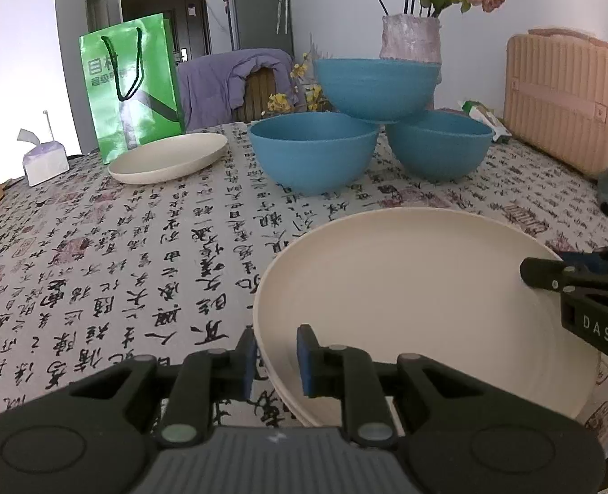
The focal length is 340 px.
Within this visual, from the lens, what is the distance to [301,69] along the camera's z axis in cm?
64.4

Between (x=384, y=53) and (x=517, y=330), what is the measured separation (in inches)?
26.63

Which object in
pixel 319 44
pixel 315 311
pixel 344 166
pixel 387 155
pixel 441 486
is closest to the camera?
pixel 441 486

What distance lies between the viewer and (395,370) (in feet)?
0.315

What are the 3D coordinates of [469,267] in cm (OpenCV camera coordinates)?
(12.7, 1.5, 23.5)

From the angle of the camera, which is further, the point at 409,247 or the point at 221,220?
the point at 221,220

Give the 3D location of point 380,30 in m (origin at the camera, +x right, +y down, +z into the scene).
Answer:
(0.403, -1.081, 1.398)

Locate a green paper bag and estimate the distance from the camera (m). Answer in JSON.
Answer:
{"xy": [129, 84], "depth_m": 0.543}

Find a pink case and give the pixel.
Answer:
(570, 97)

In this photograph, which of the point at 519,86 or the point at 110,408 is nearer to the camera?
the point at 110,408

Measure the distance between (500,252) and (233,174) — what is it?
371mm

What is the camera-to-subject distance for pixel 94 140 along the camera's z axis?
2.789 metres

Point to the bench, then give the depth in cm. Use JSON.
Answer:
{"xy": [103, 268], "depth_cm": 28.8}

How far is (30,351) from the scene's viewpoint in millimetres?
194

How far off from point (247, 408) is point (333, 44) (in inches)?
93.82

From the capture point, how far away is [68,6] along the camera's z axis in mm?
1942

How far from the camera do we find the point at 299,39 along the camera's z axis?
2693 millimetres

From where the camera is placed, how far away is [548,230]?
316mm

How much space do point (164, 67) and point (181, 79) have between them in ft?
2.376

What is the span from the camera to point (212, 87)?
1.208m
